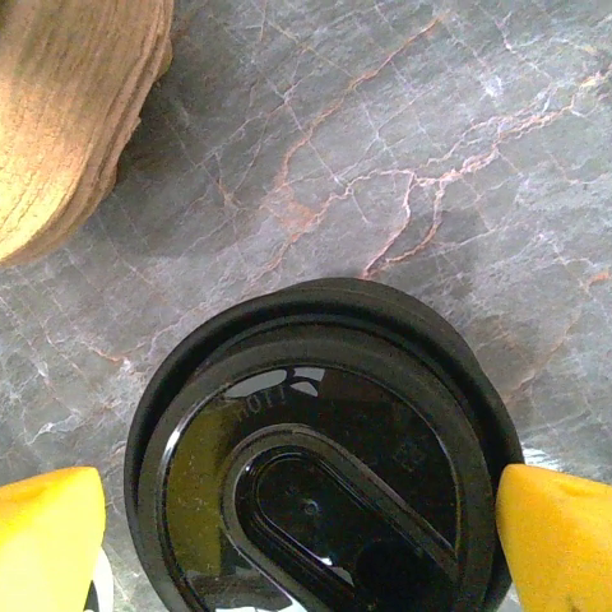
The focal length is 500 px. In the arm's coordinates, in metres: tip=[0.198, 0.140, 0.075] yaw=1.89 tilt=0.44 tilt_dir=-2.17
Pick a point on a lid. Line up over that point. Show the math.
Lid: at (265, 370)
Where the gripper would land: (300, 486)
Offset right in the image ≈ -0.006 m
Offset up in the image ≈ 0.022 m
Image right, in the arm's axes = (cos(yaw), sin(yaw)) = (cos(1.89), sin(1.89)) = (-0.314, 0.949)
Image up, in the arm's axes = (-sin(yaw), cos(yaw)) = (-0.949, -0.314)
Move = offset right × image right + offset up × image up = -0.006 × (-0.314, 0.949) + 0.022 × (-0.949, -0.314) = (-0.019, -0.013) m
Goal = tip + move = (0.198, 0.140) + (-0.019, -0.013) = (0.179, 0.127) m
Distance to move = √((-0.019)² + (-0.013)²) = 0.023 m
Lined up before the move (within 0.02 m)? 0.023 ≥ 0.02, so no
